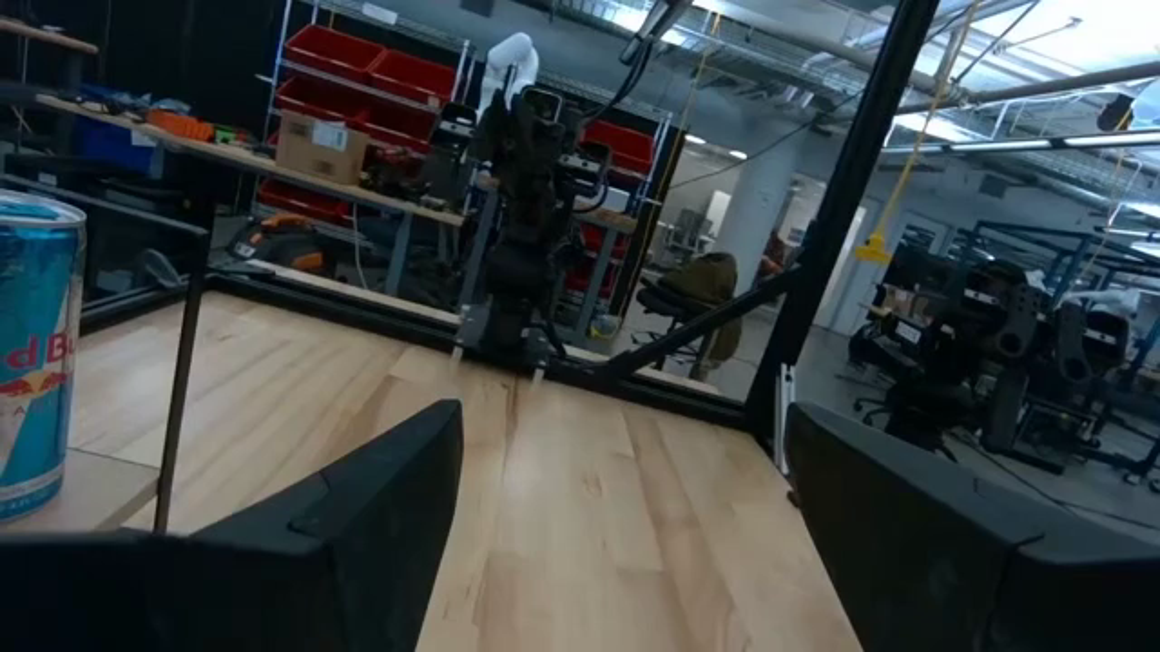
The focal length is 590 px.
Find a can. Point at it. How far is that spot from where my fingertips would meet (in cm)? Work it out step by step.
Where the fingertips would meet: pixel (638, 434), depth ~ 11.0 cm
Can: pixel (42, 223), depth ~ 22.7 cm
Forward = object depth - fingertip depth = 22.7 - 11.0 = 11.7 cm
Right of the fingertips ~ -22.2 cm
Down from the fingertips ~ -6.1 cm
Distance = sqrt(forward**2 + right**2 + down**2) = sqrt(11.7**2 + (-22.2)**2 + (-6.1)**2) = 25.8 cm
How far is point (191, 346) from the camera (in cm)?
29.6
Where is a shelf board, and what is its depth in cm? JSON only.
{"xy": [111, 486], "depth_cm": 29.2}
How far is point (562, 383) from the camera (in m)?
0.782
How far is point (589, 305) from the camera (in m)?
3.094
